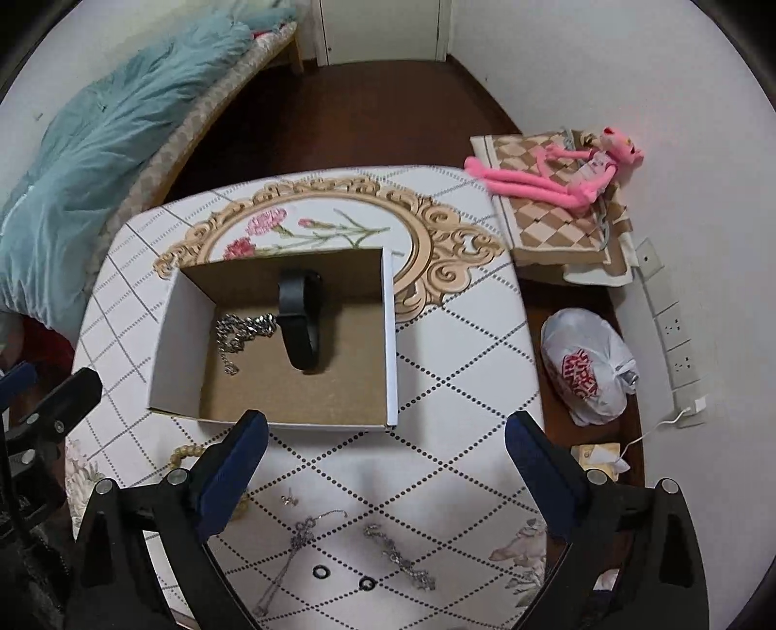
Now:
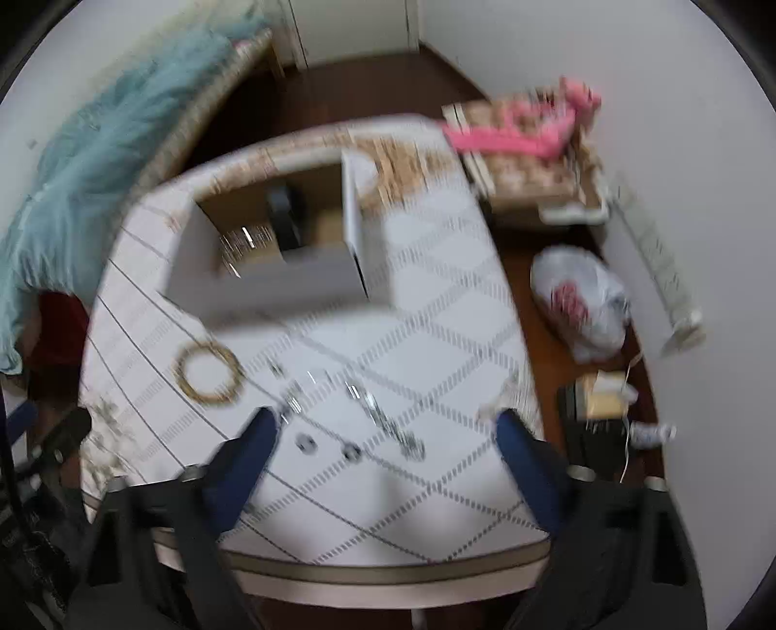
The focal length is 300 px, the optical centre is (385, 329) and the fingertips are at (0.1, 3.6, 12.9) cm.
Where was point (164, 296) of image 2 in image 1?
[148, 398]
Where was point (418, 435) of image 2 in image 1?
[431, 573]
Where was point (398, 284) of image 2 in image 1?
[429, 410]
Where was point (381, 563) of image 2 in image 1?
out of view
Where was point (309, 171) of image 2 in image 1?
[332, 253]
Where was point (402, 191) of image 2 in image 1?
[443, 292]
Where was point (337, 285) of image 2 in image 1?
[363, 431]
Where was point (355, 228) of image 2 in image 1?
[394, 383]
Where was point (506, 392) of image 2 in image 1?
[520, 538]
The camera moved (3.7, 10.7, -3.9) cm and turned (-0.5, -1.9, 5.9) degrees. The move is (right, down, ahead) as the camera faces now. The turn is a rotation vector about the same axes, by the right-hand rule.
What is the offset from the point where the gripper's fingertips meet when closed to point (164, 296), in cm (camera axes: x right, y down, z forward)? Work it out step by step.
Match in image 1: (148, 398)
Lens distortion: too large to triangulate
Depth by eye ≈ 21.1 cm
Right of the camera ≈ -19.6 cm
Down from the camera ≈ -2.9 cm
Offset = (right, down, depth) - fingertips = (-19.6, -2.9, 21.1) - (0.1, 3.6, 12.9) = (-19.7, -6.5, 8.2) cm
Would the fingertips close on that exact spot? no
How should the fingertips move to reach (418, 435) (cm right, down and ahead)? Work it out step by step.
Match in image 1: (431, 573)
Lens distortion: too large to triangulate
Depth by eye ≈ 21.8 cm
Right of the camera ≈ 2.5 cm
Down from the camera ≈ 8.1 cm
Offset = (right, down, depth) - fingertips = (2.5, 8.1, 21.8) - (0.1, 3.6, 12.9) = (2.4, 4.5, 8.9) cm
Would the fingertips close on that exact spot? no
